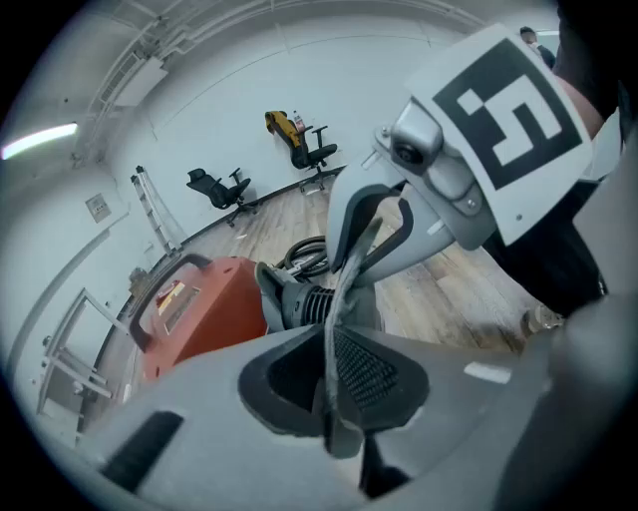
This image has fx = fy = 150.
Prompt: the depth at the black ribbed inlet near column 311, row 300? No need to be exact. Spell it out.
Response: Fourteen centimetres

Prompt: the depth at point column 202, row 198? No need to be exact. Spell it out.
Response: Two hundred thirty-three centimetres

Prompt: the depth at point column 219, row 299? No need to be exact. Spell it out.
Response: Twelve centimetres

Prompt: the depth at point column 273, row 307? No need to be exact. Spell it out.
Response: Fourteen centimetres

Prompt: the depth at point column 317, row 159? No need to be exact. Spell it out.
Response: One hundred eighty-four centimetres

Prompt: the depth at point column 222, row 228? No need to be exact. Spell it out.
Response: Two hundred twenty-eight centimetres

Prompt: Point column 189, row 247 is how far from the camera? No need to be exact. Spell it out.
Response: Two hundred thirty-seven centimetres

